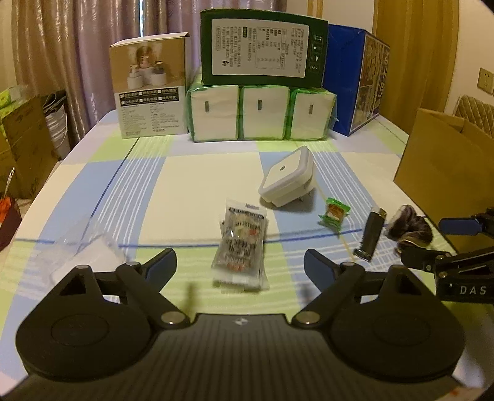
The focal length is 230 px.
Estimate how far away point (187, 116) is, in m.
0.356
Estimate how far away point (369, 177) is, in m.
0.321
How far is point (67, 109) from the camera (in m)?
1.045
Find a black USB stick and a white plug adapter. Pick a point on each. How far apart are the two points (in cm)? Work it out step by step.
Black USB stick: pixel (372, 236), depth ≈ 22.0 cm
White plug adapter: pixel (289, 182), depth ≈ 22.9 cm
Offset across the image ≈ 11.1 cm
Depth offset = 22.9 − 22.0 = 0.9 cm
Distance = √(offset across the image² + depth offset²) = √(11.1² + 0.9²) = 11.1 cm
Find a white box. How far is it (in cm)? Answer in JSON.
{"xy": [151, 93], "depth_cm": 34.5}
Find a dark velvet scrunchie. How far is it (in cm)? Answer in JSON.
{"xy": [409, 230], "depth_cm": 20.3}
